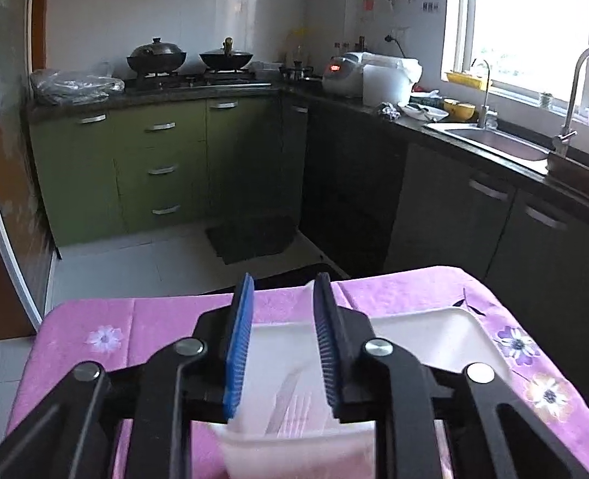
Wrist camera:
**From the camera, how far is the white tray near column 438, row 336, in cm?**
I'd say 16.8cm.

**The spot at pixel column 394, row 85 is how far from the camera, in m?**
It's about 1.179m away.

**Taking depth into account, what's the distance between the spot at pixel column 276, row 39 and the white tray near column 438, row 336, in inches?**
About 90.7in, straight-line.

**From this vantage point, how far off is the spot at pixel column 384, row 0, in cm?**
147.5cm, roughly.

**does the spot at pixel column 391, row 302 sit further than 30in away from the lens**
No.

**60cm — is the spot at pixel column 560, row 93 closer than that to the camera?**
No.

